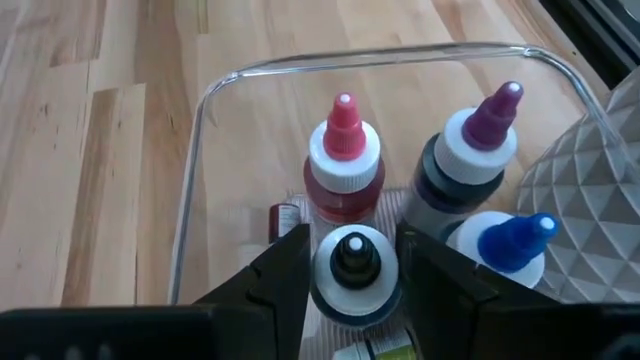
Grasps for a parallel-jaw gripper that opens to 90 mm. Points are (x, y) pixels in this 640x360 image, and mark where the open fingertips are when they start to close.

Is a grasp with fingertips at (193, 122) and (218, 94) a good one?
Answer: No

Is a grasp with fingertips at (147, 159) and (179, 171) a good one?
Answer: No

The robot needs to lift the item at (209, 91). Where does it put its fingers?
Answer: [[189, 103], [223, 112]]

